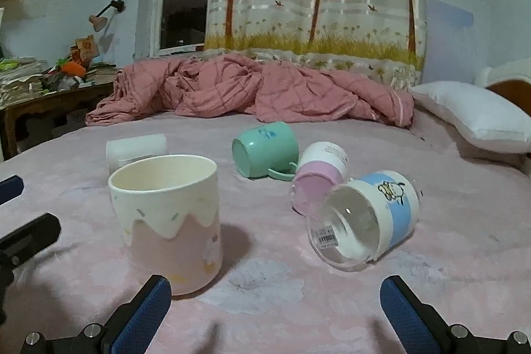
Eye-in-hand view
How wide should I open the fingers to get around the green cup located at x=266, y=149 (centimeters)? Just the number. 11.5
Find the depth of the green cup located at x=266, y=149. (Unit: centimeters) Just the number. 39.7
